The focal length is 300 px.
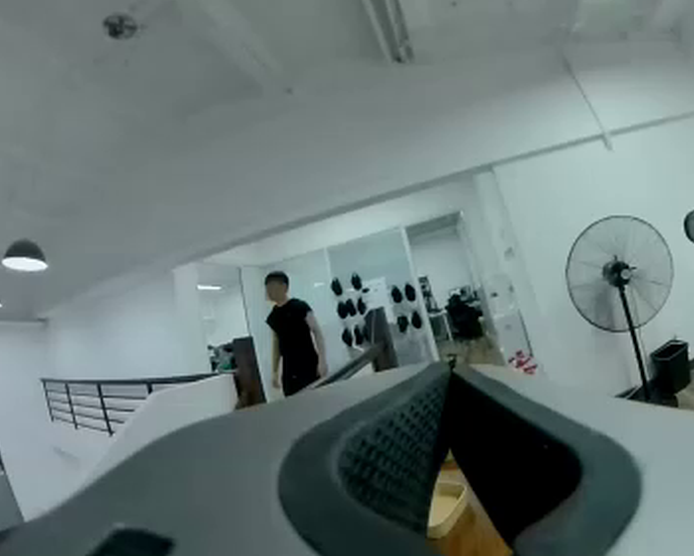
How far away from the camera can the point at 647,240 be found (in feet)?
4.298

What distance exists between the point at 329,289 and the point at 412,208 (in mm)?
1725

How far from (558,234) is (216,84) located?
341.7 centimetres

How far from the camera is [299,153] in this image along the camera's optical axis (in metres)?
2.634

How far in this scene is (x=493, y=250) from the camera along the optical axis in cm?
341.5

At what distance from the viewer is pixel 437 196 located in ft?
12.945

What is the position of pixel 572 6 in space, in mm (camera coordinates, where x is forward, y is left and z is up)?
(1385, -1783, 2321)

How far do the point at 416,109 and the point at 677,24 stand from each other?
10.202 ft

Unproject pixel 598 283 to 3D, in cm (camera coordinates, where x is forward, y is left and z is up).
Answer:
(156.1, -165.5, -11.5)

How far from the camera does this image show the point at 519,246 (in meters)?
1.975

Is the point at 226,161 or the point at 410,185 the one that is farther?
the point at 226,161

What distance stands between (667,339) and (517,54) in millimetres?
2866

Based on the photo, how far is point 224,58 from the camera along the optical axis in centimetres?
228.8

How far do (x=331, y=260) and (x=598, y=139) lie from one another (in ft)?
12.536

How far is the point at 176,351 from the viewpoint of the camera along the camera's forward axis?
3.599 m

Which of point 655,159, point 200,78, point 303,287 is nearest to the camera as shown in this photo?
point 655,159

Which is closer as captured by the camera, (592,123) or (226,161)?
(592,123)

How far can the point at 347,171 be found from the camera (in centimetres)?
245.3

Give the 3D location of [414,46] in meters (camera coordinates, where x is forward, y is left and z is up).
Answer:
(2.096, -0.473, 2.022)

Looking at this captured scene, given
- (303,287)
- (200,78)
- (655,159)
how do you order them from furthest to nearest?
1. (303,287)
2. (200,78)
3. (655,159)

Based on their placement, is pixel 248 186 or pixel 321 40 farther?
pixel 248 186

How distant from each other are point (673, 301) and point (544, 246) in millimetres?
1232

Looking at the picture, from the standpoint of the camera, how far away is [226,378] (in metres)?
2.820
